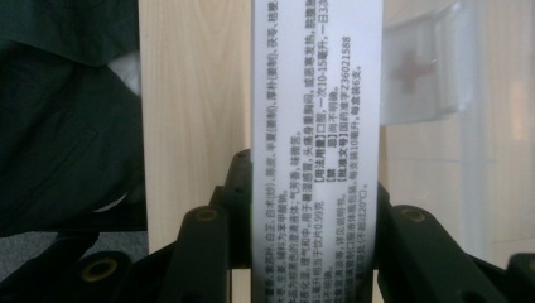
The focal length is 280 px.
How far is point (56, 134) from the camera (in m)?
0.275
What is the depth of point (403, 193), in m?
0.264
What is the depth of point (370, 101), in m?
0.065
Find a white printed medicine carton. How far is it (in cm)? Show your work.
Location: (316, 126)
Opposite edges: (251, 150), (377, 152)
Apparent size = √((377 - 251)² + (152 - 150)²) = 126 px
Physical size ≈ 3.1 cm
Depth = focal length × physical size / apparent size = 280 × 3.1 / 126 = 6.9 cm
